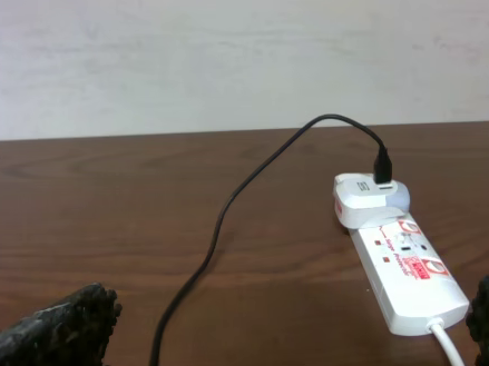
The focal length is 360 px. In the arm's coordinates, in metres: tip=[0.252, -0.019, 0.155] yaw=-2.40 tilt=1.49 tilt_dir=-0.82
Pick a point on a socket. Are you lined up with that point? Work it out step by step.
Socket: at (404, 266)
Spot straight below the gripper: below the picture
Offset right in the picture ≈ 0.097 m
Offset up in the picture ≈ 0.168 m
Picture right, in the arm's axes = (cos(yaw), sin(yaw)) = (cos(-2.40), sin(-2.40)) = (-0.737, -0.675)
Picture up, in the arm's axes = (-sin(yaw), cos(yaw)) = (0.675, -0.737)
Move = offset right × picture right + offset up × picture up = 0.097 × (-0.737, -0.675) + 0.168 × (0.675, -0.737) = (0.042, -0.189) m
New position = tip + move = (0.252, -0.019) + (0.042, -0.189) = (0.294, -0.208) m
Distance to move = √(0.042² + (-0.189)²) = 0.194 m
Lined up (within 0.02 m)? 0.194 ≥ 0.02, so no
